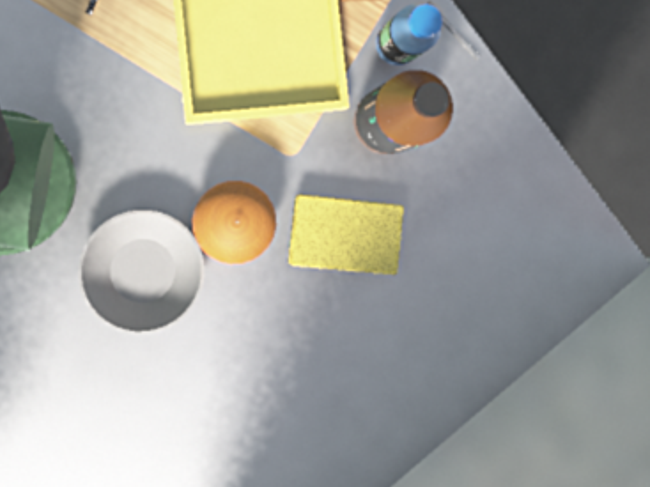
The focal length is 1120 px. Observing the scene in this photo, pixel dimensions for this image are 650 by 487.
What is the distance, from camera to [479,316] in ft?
3.90

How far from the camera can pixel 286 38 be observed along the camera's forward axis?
1152mm

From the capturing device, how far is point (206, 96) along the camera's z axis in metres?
1.14

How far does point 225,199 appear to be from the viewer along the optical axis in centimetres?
108.1

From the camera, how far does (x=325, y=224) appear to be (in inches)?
44.84

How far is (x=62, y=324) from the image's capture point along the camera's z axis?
1.13m
